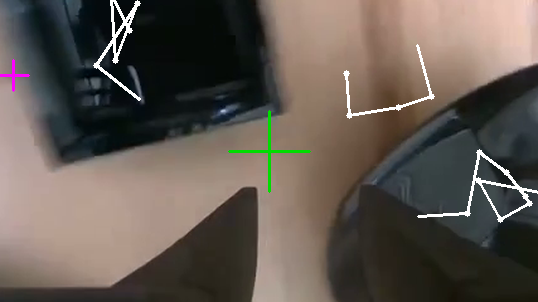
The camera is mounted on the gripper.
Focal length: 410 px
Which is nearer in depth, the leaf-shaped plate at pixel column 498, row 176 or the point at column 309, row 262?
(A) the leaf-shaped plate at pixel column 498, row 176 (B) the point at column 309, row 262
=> A
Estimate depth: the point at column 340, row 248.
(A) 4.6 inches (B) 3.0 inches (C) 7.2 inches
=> A
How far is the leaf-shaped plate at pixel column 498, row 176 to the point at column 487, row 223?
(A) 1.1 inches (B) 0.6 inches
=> B
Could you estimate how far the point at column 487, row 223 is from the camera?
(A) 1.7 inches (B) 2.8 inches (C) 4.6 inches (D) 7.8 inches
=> C
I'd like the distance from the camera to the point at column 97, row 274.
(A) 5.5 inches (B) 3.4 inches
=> A
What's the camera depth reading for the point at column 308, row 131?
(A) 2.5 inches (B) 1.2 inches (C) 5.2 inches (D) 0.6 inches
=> C
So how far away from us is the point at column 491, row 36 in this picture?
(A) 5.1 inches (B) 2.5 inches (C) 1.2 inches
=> A
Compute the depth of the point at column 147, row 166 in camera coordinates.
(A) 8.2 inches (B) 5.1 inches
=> B
